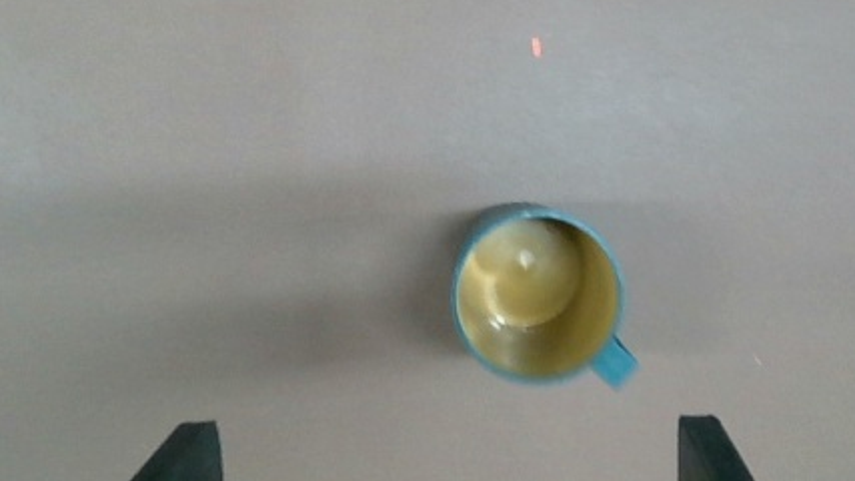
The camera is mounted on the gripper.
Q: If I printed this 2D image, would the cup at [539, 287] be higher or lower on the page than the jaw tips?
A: higher
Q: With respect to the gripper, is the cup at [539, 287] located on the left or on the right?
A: right
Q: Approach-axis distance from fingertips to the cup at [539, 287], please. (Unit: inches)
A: 11.3 in
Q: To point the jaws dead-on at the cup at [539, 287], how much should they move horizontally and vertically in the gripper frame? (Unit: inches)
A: right 1.4 in and down 2.1 in
